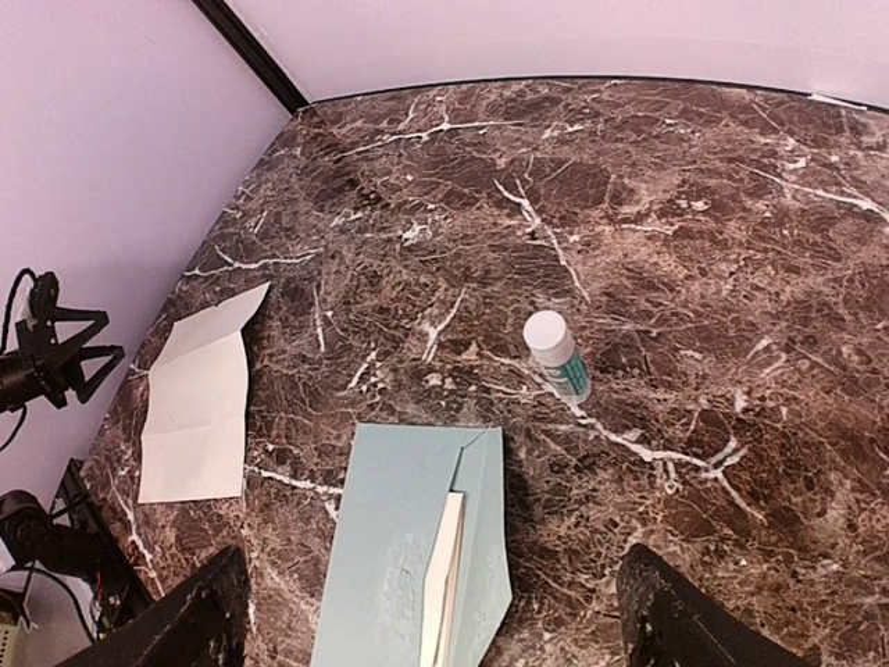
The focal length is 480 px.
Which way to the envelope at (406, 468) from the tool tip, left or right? left
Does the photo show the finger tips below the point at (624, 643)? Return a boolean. false
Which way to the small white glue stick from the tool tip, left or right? right
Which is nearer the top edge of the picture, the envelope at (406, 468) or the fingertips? the envelope at (406, 468)
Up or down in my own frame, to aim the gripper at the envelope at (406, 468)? down
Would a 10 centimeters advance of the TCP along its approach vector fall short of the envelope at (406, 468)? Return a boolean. true
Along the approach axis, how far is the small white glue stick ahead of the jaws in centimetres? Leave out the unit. 15.6
